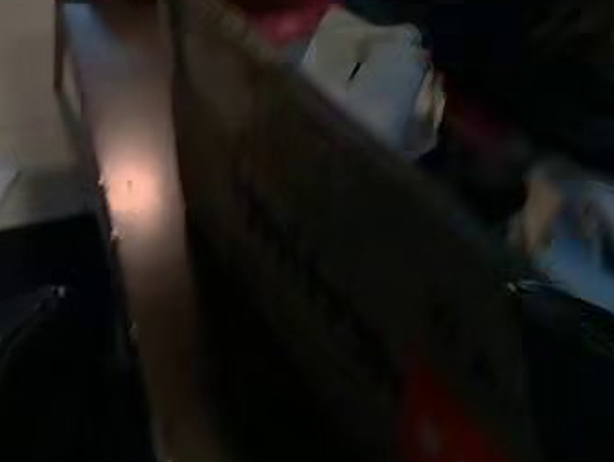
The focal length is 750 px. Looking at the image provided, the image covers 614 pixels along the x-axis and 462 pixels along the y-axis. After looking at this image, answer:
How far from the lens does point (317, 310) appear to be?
0.302 metres

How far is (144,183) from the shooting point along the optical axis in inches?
19.15

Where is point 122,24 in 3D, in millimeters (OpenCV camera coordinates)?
(-171, -191, 670)

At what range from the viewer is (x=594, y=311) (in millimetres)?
103

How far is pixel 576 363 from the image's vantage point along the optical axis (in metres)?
0.082

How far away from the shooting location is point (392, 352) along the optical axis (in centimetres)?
25.0

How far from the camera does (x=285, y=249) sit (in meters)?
0.309

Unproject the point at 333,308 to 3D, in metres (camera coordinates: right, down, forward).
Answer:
(0.010, 0.029, 0.286)

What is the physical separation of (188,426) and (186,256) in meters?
0.120

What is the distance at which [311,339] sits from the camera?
0.323 metres

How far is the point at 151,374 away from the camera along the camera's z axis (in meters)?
0.360

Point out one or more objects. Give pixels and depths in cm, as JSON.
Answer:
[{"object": "box wall", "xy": [375, 376], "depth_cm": 27.2}]
